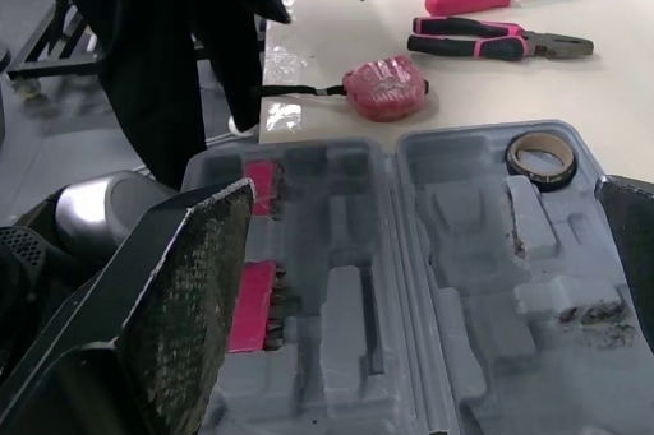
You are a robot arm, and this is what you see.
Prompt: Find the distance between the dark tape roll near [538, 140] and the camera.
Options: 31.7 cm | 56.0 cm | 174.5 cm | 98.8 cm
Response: 31.7 cm

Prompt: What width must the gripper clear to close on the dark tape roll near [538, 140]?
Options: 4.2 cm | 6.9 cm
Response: 4.2 cm

